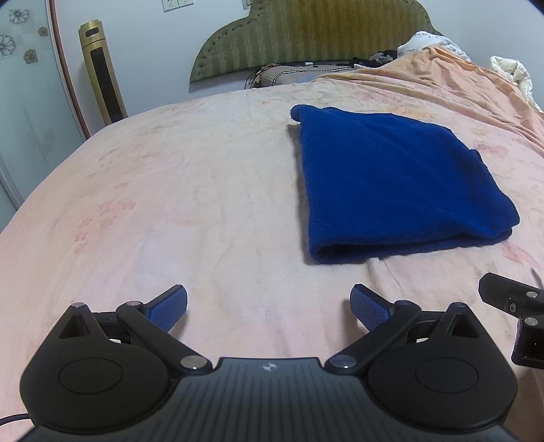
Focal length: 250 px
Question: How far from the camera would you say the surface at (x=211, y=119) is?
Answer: About 49.1 cm.

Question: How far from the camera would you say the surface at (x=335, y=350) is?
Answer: About 13.7 cm.

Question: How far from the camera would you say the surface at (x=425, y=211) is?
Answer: About 17.7 cm.

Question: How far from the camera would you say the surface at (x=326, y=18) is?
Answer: About 113.5 cm.

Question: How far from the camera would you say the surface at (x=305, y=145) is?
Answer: About 26.4 cm.

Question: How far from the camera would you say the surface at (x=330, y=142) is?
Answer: About 25.6 cm.

